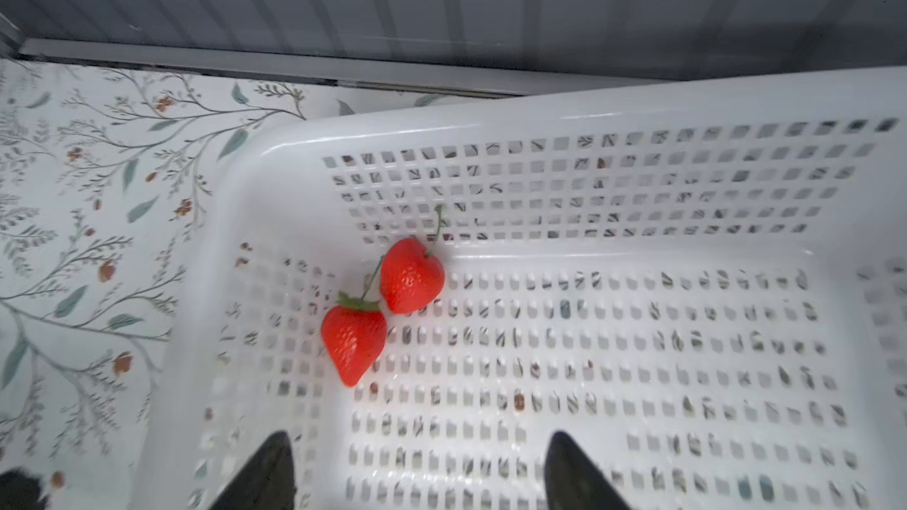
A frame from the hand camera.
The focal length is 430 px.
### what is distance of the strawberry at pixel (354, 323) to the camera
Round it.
Approximately 24 cm.

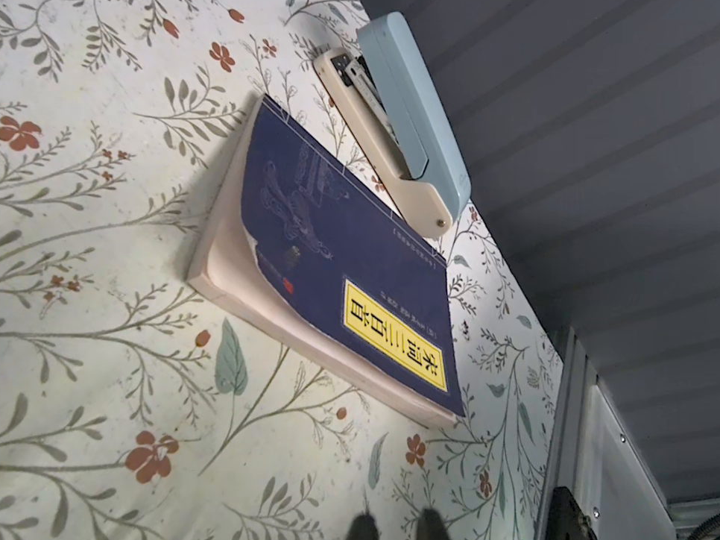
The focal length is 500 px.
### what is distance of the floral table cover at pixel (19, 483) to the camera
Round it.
Approximately 16 cm.

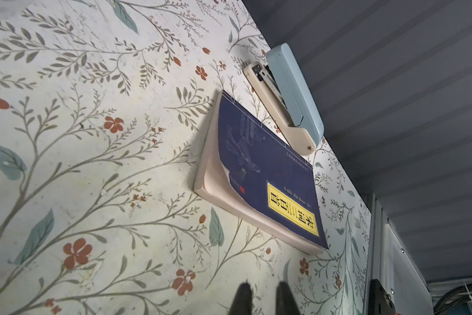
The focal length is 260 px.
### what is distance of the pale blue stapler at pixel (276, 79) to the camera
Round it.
Approximately 35 cm.

